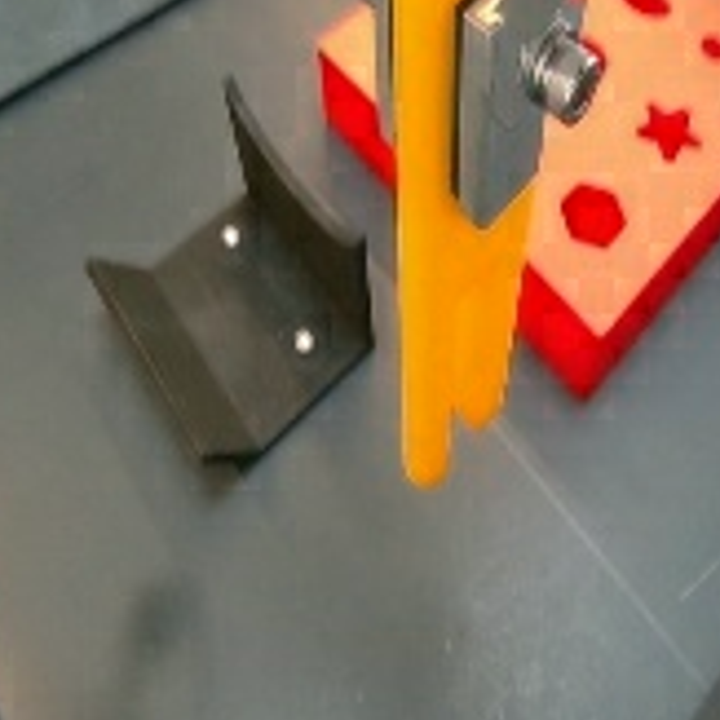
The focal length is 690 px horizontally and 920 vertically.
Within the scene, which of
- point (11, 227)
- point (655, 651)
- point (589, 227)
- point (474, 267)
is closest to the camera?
point (474, 267)

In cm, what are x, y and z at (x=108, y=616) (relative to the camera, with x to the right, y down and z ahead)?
(-11.8, 9.0, 34.6)

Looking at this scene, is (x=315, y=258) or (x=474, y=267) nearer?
(x=474, y=267)

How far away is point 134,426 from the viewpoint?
386mm

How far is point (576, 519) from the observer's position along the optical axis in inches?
13.48

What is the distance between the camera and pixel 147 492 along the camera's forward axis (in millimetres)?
370

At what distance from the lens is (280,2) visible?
1.728ft

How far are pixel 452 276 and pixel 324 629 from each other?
201 mm

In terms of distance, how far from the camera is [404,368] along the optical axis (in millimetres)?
199

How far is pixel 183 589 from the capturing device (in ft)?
1.140

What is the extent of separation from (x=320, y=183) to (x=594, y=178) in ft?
0.574

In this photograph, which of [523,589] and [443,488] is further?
[443,488]

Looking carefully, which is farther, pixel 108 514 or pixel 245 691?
pixel 108 514

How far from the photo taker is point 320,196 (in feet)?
1.450

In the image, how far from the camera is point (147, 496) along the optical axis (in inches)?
14.52

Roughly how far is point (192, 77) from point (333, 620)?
31.3 cm

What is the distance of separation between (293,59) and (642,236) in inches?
10.78

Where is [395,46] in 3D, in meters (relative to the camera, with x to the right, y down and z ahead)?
(0.006, -0.043, 0.122)

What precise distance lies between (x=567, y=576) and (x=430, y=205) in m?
0.228

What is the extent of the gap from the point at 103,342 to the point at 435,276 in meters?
0.294

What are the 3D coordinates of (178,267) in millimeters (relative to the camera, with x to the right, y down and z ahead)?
(-107, -42, 418)

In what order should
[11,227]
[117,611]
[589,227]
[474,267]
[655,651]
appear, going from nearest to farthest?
1. [474,267]
2. [655,651]
3. [117,611]
4. [589,227]
5. [11,227]

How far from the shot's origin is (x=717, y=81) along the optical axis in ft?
1.278
